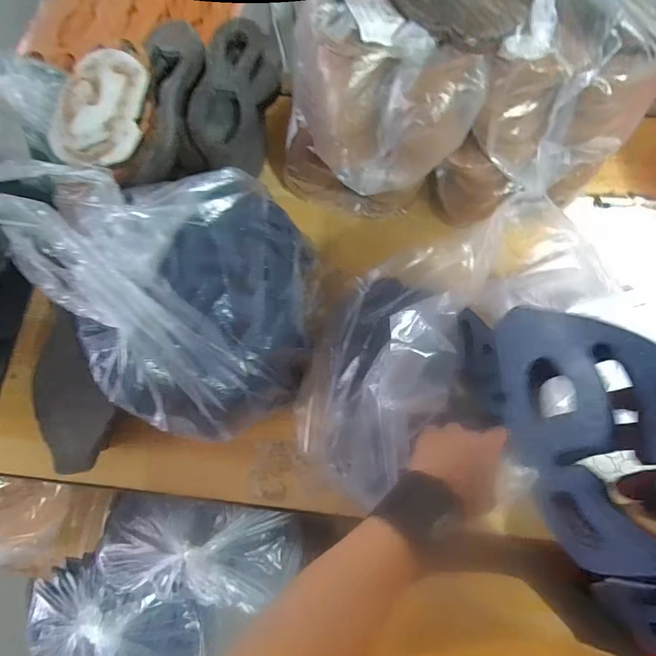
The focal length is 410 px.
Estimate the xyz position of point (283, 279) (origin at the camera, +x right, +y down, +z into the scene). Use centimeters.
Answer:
(-5.0, -5.4, 45.8)

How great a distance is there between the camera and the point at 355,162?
46.9 cm

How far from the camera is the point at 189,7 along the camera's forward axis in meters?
1.27

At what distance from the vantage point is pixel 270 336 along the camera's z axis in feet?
1.44

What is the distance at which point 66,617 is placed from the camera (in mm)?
1006

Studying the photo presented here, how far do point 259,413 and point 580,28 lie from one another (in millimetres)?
468

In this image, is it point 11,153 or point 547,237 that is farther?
point 11,153

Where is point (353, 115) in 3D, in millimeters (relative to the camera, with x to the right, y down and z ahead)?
(26, -213, 415)

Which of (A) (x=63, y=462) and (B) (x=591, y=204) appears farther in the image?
(B) (x=591, y=204)

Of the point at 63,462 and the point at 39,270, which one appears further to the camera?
the point at 63,462

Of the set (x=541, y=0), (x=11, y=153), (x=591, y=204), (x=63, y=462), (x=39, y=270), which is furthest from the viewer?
(x=11, y=153)

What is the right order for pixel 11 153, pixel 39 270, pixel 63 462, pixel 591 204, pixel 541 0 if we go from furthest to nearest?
pixel 11 153 > pixel 591 204 > pixel 63 462 > pixel 39 270 > pixel 541 0

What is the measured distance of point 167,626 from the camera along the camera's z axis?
1.02 meters

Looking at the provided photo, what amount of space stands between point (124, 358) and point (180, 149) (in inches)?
12.67

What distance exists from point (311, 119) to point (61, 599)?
1.22 metres

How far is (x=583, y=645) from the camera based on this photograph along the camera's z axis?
260mm

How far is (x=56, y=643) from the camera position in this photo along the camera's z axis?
3.257ft

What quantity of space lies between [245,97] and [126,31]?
1052 mm

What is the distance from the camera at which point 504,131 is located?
43.5 centimetres

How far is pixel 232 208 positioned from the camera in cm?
41.5

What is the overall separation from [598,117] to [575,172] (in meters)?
0.08

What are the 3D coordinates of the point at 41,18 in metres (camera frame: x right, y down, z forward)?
(-0.911, -0.983, 1.316)

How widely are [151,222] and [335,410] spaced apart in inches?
10.73
